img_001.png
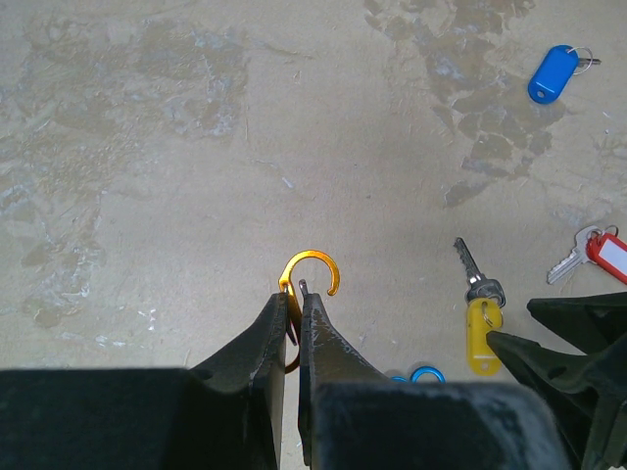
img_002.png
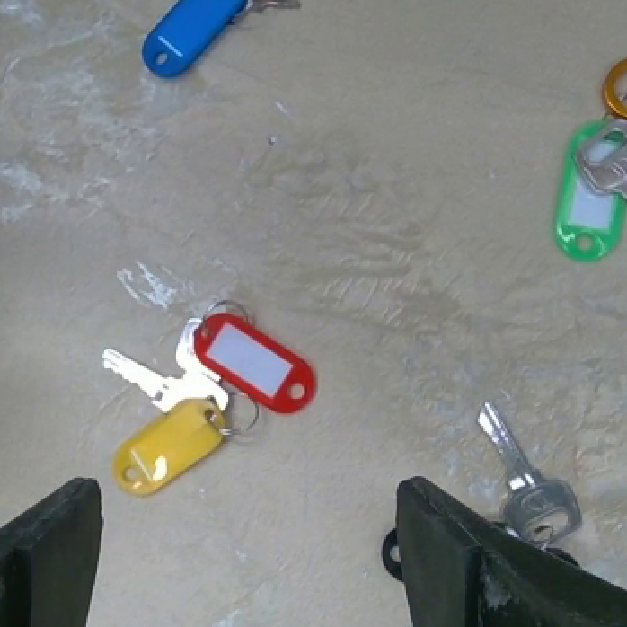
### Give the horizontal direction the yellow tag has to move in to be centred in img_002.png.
right

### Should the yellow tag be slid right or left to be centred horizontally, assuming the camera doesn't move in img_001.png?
left

